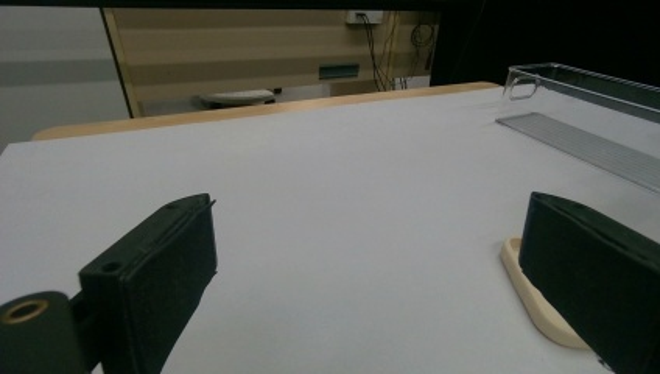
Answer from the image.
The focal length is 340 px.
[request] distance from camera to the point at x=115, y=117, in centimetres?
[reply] Estimated at 127.2 centimetres.
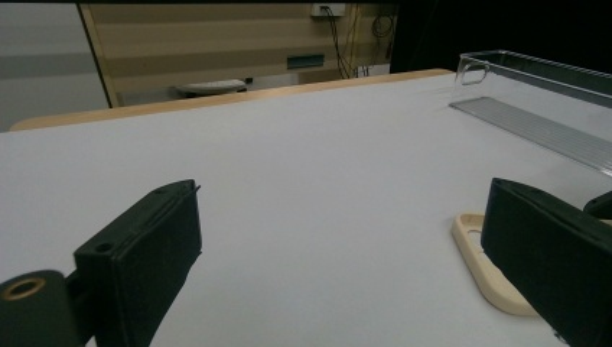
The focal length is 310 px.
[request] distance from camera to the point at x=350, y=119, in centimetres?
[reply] Estimated at 40.9 centimetres.
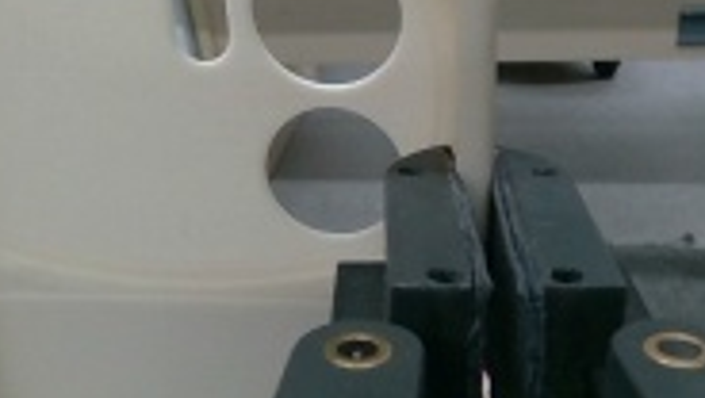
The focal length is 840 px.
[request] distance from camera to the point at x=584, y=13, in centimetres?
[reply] Estimated at 129.0 centimetres.
